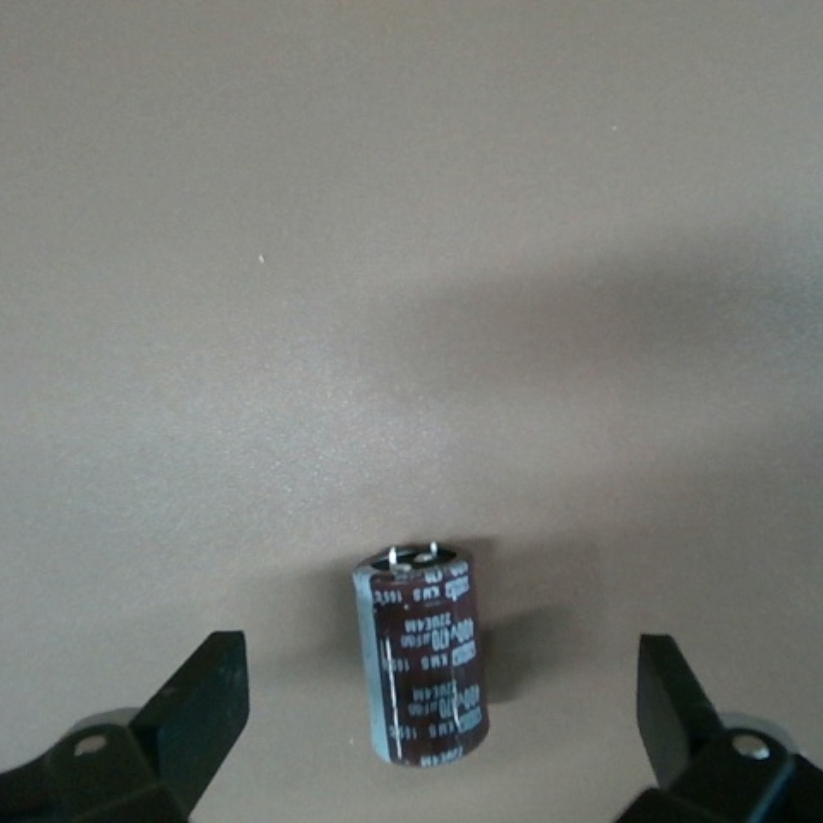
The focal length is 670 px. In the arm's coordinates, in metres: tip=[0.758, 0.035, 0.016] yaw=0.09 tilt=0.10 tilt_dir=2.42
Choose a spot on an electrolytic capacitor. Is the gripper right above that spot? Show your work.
Electrolytic capacitor: at (415, 590)
Where the gripper would land: (442, 670)
Offset right in the image ~ -0.005 m
Offset up in the image ~ 0.023 m
Image right, in the arm's axes = (cos(yaw), sin(yaw)) = (cos(0.09), sin(0.09)) = (0.996, 0.090)
Image up, in the arm's axes = (-sin(yaw), cos(yaw)) = (-0.090, 0.996)
Move = offset right * image right + offset up * image up = -0.005 * (0.996, 0.090) + 0.023 * (-0.090, 0.996) = (-0.007, 0.022) m
New position = tip + move = (0.758, 0.035) + (-0.007, 0.022) = (0.751, 0.057) m
Distance to move = sqrt((-0.007)**2 + 0.022**2) = 0.023 m
Lined up (within 0.02 m)? 0.023 >= 0.02, so no
